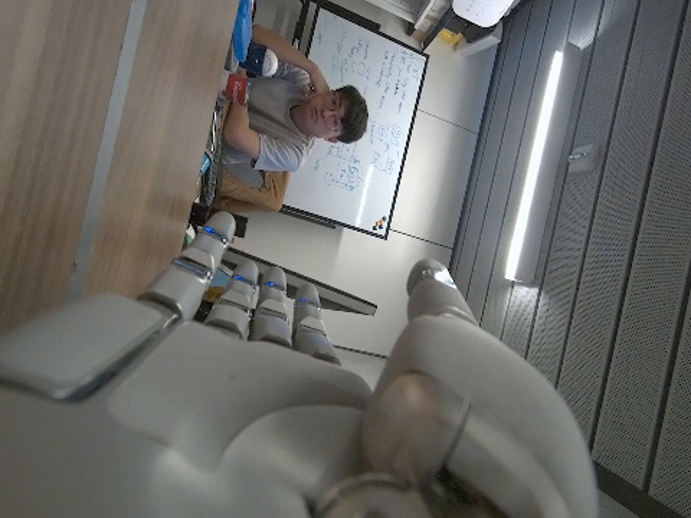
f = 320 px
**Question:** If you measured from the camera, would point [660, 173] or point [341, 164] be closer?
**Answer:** point [660, 173]

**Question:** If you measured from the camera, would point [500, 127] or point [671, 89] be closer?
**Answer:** point [671, 89]

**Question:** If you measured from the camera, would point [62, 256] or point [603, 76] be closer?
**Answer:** point [62, 256]

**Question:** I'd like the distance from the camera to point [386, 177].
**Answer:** about 209 cm

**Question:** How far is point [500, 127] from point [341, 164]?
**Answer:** about 116 cm

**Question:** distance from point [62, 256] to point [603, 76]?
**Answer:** about 217 cm

